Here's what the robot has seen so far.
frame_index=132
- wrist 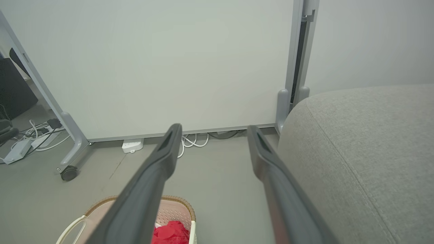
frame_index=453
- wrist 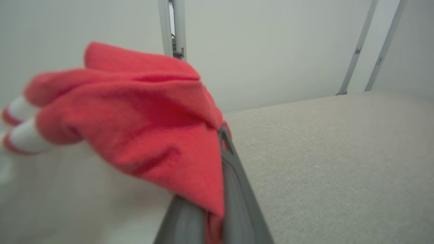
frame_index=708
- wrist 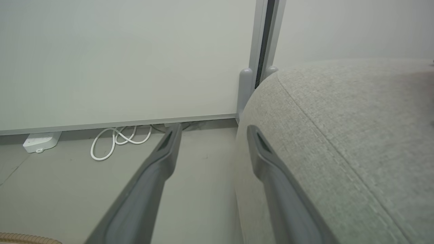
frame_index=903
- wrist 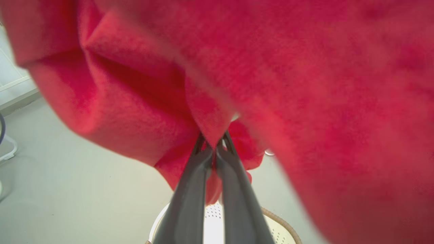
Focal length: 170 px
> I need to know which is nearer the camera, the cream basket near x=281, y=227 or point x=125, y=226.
The cream basket near x=281, y=227
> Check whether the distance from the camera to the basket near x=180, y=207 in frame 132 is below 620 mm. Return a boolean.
True
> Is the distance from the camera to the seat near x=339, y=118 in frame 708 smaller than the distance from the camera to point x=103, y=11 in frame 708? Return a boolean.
True
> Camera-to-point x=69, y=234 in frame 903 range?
About 490 mm
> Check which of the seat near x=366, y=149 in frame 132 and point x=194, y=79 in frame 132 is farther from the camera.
Point x=194, y=79 in frame 132
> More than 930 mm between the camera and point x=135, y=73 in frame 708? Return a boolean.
False
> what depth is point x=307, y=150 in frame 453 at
About 297 mm
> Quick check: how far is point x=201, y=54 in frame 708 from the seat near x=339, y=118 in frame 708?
About 388 mm
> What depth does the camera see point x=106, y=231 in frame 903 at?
About 489 mm
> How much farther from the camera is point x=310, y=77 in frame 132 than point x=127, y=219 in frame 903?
95 mm
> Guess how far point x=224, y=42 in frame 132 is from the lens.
About 545 mm
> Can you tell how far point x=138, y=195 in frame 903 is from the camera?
About 577 mm
